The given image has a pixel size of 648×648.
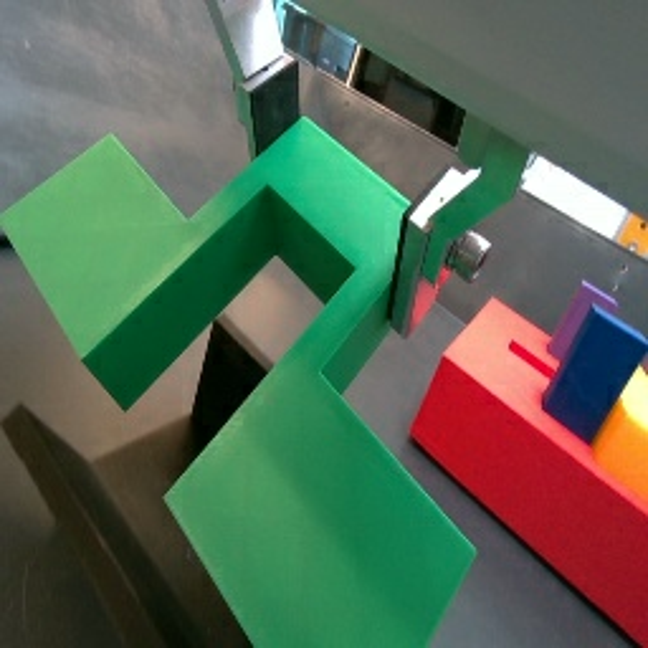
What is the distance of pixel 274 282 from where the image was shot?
37.4 centimetres

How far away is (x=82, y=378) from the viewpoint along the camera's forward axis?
0.193 m

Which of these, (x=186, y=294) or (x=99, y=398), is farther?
(x=99, y=398)

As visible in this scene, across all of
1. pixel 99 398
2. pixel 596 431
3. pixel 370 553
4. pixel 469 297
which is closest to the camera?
pixel 370 553

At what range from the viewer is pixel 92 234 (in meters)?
0.135

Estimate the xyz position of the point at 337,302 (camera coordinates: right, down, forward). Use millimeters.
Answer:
(6, -5, 121)

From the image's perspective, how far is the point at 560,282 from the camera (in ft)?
1.567

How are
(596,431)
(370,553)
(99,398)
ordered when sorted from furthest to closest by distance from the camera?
1. (596,431)
2. (99,398)
3. (370,553)

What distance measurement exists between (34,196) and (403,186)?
491mm

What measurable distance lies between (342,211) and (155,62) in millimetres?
305

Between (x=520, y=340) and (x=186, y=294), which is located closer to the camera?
(x=186, y=294)

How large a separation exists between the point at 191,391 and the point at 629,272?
49.3 centimetres

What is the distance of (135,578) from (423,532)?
7.4 centimetres

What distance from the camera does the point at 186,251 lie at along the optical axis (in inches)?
5.18

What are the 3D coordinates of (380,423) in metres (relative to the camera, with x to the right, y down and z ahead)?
(0.044, 0.052, 0.273)

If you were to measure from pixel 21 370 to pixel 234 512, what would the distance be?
5.65 inches

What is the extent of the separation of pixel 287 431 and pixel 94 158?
0.113 metres

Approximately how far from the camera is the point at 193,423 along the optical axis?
0.189 metres

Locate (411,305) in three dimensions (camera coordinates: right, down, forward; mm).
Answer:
(30, -4, 124)

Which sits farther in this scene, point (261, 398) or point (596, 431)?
point (596, 431)

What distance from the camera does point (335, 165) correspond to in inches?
5.70

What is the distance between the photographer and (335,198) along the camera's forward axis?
5.45 inches

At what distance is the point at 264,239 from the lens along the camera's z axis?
154 mm
